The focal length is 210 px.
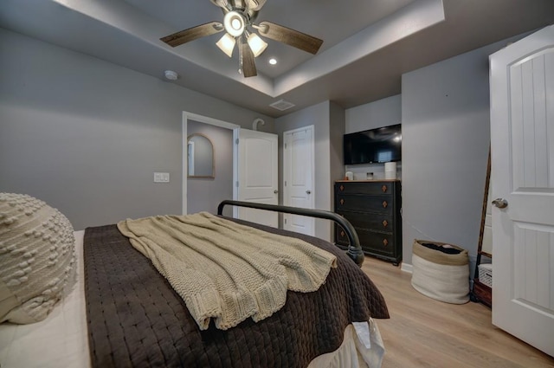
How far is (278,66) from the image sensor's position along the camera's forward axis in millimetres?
2805

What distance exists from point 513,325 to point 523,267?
396 millimetres

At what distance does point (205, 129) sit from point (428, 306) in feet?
13.5

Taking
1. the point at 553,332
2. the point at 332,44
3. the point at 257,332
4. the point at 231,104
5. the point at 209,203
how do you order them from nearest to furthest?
the point at 257,332, the point at 553,332, the point at 332,44, the point at 231,104, the point at 209,203

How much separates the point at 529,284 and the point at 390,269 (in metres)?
1.30

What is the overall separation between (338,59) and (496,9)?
1.27 meters

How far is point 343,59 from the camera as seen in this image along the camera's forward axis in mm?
2336

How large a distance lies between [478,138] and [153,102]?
3.67 metres

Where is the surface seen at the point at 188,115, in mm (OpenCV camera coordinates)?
(-1248, -962, 2900)

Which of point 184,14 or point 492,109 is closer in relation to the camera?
point 492,109

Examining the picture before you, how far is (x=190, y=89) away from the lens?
291 cm

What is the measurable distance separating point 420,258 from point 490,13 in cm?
215

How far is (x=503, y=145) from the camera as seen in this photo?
1.47 m

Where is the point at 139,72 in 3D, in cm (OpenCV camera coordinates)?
(-165, -134, 247)

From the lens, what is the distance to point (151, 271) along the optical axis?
770 mm

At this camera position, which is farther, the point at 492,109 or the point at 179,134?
the point at 179,134

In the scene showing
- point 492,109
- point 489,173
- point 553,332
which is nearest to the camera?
point 553,332

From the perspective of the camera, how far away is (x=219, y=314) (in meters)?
0.53

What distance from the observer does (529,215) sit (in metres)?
1.33

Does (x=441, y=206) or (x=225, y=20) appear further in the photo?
(x=441, y=206)

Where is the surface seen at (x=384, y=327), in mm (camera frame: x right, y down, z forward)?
(789, 1051, 1509)

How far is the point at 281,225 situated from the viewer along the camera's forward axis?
158 inches

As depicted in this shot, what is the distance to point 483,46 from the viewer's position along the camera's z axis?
6.61ft
